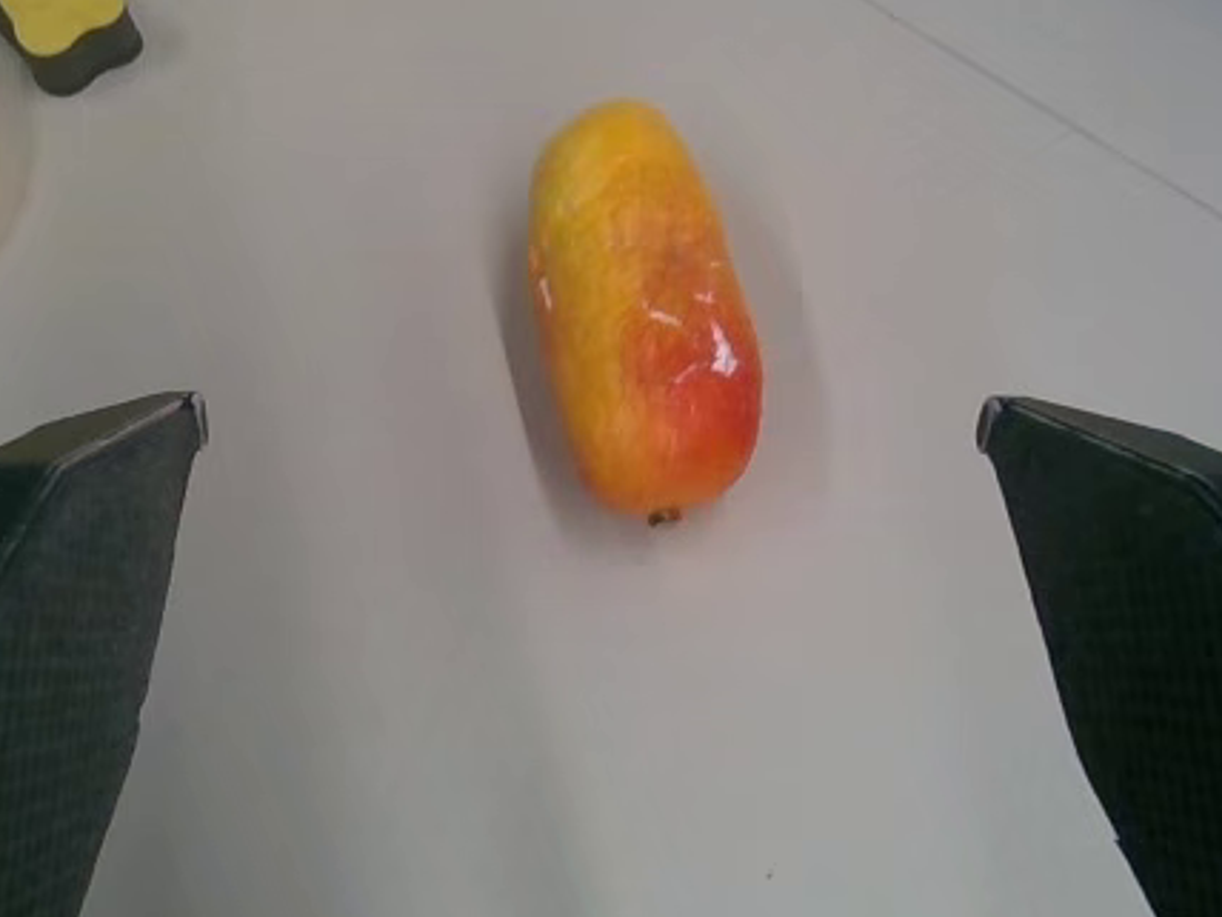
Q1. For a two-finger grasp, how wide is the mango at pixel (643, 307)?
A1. The mango at pixel (643, 307): about 5.0 centimetres.

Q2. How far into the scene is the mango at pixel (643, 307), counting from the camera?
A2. The depth is 26.1 centimetres.

